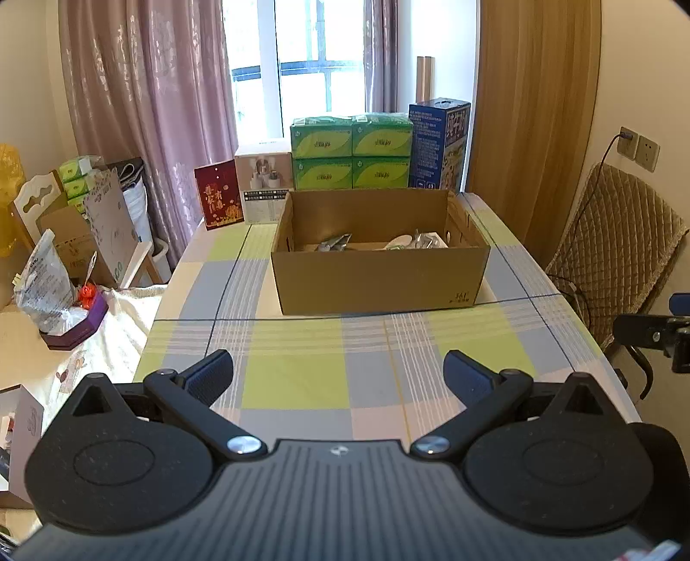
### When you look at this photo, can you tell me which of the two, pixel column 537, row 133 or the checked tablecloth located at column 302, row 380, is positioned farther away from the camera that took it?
Pixel column 537, row 133

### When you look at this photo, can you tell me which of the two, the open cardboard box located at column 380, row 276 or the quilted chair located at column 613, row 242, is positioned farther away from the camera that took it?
The quilted chair

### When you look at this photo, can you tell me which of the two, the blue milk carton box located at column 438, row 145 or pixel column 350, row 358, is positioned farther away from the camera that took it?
The blue milk carton box located at column 438, row 145

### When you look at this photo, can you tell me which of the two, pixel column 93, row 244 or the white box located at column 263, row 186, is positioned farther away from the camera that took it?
Pixel column 93, row 244

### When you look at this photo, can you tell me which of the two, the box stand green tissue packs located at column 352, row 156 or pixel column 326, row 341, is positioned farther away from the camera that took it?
The box stand green tissue packs located at column 352, row 156

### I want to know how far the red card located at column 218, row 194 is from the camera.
715 mm

